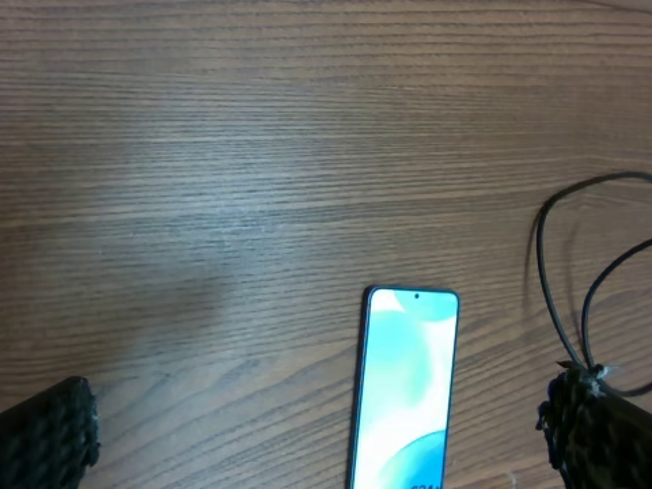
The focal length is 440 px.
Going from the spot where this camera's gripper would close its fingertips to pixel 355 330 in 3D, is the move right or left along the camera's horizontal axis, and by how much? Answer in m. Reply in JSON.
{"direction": "right", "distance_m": 0.024}

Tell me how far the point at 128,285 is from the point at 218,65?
0.139m

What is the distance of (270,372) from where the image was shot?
27.7cm

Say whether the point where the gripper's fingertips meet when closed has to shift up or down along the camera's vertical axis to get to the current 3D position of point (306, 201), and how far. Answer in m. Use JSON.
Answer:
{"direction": "up", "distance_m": 0.061}

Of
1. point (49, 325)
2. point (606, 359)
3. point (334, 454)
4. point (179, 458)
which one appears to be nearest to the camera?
point (49, 325)

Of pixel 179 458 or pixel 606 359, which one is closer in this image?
pixel 179 458

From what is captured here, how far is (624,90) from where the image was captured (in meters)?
0.406

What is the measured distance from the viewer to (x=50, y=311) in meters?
0.227

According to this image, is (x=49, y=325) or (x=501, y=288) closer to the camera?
(x=49, y=325)

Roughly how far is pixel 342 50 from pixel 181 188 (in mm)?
141

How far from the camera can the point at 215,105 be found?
0.259 metres

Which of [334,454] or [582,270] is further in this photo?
[582,270]

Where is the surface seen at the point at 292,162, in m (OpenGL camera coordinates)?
(-0.022, 0.052, -0.280)

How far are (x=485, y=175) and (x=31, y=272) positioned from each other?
12.13 inches

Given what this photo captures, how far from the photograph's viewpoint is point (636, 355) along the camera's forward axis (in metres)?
0.422

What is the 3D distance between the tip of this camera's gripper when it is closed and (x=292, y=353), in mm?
192

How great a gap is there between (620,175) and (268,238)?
0.331 meters

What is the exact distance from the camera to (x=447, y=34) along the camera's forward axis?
326 mm

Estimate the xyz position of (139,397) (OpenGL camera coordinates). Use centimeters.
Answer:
(-10.6, -8.7, -24.5)

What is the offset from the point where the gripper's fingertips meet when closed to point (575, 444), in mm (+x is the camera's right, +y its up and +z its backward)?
(53, -5, 9)

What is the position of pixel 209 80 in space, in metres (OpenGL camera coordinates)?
(-0.069, 0.097, -0.258)

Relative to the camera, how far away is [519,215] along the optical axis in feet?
1.176

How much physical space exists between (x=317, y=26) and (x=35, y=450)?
27.9 cm

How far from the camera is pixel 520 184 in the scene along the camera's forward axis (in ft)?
1.175

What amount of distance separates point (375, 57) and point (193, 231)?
170 millimetres

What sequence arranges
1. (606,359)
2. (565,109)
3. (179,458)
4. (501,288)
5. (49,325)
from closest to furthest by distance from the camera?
(49,325)
(179,458)
(501,288)
(565,109)
(606,359)

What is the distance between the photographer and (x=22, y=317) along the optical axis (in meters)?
0.221
